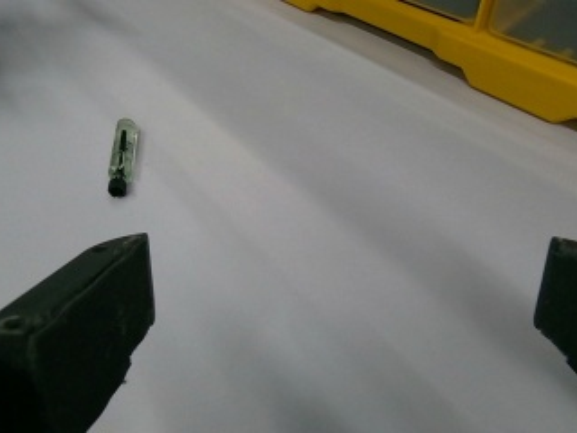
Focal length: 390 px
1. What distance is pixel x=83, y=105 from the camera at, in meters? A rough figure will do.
~0.25 meters.
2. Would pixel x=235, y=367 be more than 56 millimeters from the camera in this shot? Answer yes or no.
Yes.
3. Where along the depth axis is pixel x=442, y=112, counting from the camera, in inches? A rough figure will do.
~8 inches.
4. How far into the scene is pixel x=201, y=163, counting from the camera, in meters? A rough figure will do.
~0.20 meters.
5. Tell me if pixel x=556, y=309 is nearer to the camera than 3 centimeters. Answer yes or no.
No.
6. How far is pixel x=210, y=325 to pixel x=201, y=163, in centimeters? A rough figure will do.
~9 centimeters.
